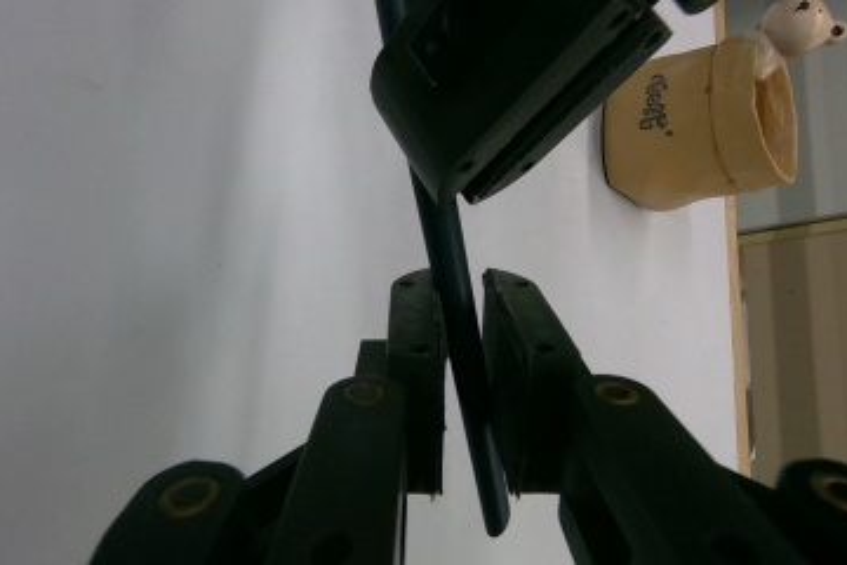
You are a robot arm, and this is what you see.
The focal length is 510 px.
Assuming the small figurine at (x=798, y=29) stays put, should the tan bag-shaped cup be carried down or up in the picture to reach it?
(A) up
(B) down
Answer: (A)
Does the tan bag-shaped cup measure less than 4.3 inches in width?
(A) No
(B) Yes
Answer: (B)
